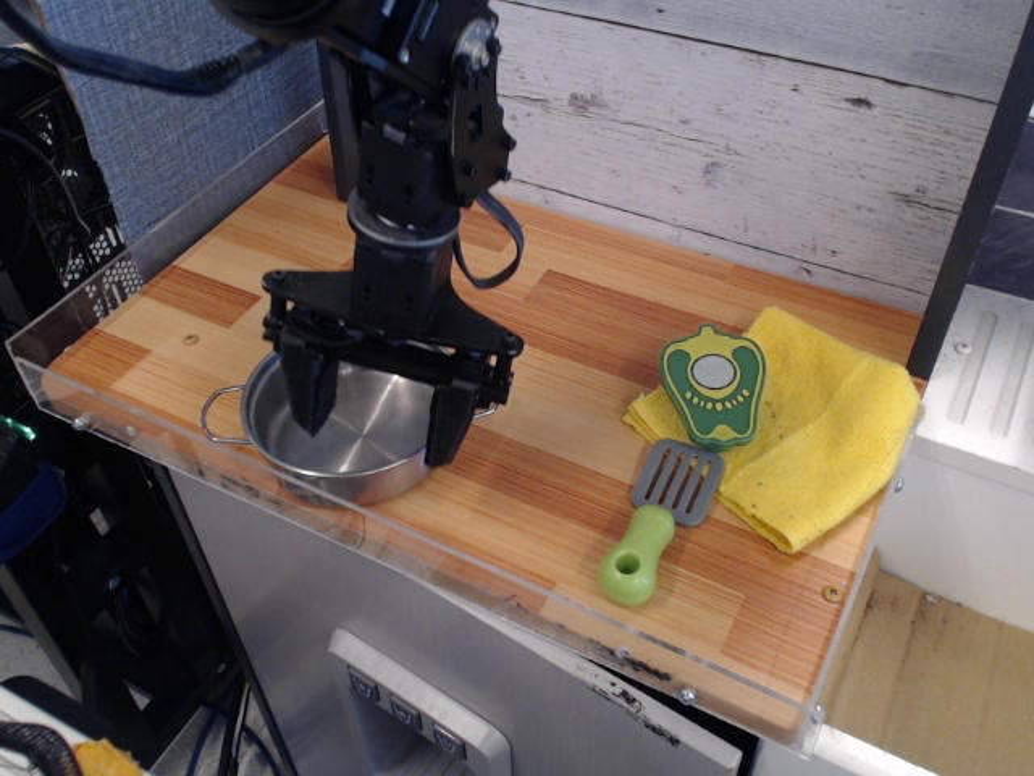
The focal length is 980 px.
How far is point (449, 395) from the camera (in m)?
0.379
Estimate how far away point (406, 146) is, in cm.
31.8
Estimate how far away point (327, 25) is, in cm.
23.4
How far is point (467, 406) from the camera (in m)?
0.381
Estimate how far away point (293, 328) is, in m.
0.381
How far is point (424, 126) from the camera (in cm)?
32.4
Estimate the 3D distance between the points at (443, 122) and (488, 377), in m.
0.103
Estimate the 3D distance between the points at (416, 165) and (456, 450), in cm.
12.7
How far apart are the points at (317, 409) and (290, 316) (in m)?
0.041
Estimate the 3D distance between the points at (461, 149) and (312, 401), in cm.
13.3
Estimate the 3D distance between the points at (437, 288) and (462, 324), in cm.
1.7
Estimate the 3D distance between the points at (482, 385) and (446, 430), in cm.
2.4
